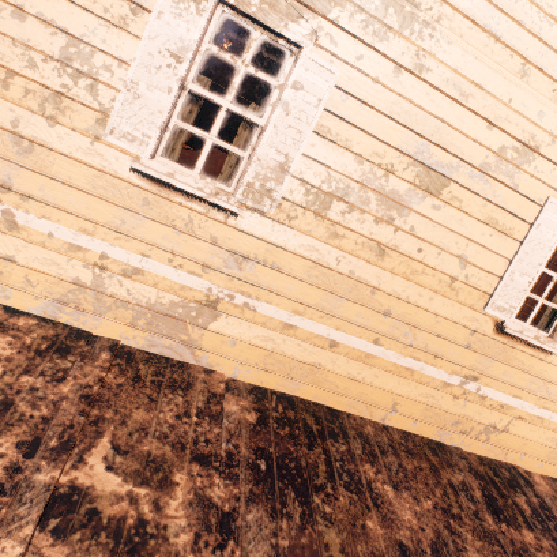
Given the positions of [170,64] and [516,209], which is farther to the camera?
[516,209]

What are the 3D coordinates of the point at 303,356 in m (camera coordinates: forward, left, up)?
(4.47, -0.28, -0.77)

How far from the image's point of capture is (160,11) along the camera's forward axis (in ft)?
10.8

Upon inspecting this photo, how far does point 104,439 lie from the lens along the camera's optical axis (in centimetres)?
325

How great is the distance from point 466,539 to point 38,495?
3.42 meters

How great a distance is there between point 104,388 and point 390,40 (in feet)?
12.2

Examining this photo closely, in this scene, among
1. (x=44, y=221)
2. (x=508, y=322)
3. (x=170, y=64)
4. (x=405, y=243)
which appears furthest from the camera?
(x=508, y=322)

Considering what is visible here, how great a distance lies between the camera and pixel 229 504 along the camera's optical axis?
10.5ft

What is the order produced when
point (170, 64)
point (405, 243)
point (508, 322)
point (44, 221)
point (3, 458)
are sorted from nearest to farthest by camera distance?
1. point (3, 458)
2. point (170, 64)
3. point (44, 221)
4. point (405, 243)
5. point (508, 322)

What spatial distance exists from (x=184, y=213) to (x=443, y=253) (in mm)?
2552

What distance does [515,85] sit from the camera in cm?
379

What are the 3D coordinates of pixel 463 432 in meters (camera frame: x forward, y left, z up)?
(5.08, -2.22, -1.81)

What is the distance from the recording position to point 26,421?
3102 mm

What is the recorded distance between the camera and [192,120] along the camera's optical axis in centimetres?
376

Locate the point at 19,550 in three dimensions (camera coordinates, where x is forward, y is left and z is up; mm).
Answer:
(2459, 1287, -1367)

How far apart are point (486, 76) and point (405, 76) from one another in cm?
80

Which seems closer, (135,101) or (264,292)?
(135,101)

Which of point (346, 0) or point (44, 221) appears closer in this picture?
point (346, 0)

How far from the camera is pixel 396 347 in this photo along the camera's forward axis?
4.59 m

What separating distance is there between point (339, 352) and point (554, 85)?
3379 millimetres

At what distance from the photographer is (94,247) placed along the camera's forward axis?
3862 mm

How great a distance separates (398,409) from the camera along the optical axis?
4845 millimetres

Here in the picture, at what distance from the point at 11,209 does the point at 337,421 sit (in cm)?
350
